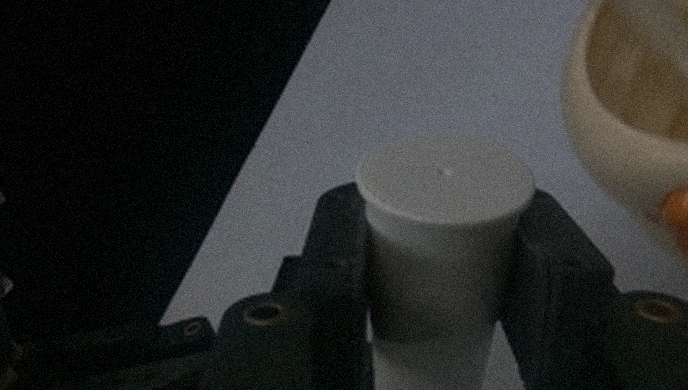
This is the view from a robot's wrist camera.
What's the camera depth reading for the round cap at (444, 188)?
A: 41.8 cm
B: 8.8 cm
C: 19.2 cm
B
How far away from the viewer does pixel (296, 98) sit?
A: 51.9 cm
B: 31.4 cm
A
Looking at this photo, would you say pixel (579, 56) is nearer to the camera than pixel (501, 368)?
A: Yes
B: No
A
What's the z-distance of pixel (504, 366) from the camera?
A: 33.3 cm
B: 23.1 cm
B
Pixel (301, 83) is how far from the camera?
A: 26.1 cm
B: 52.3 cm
B
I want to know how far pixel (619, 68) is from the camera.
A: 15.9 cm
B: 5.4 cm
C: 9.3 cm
A
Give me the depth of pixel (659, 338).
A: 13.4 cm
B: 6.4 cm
B
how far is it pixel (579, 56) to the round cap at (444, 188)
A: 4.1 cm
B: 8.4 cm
B
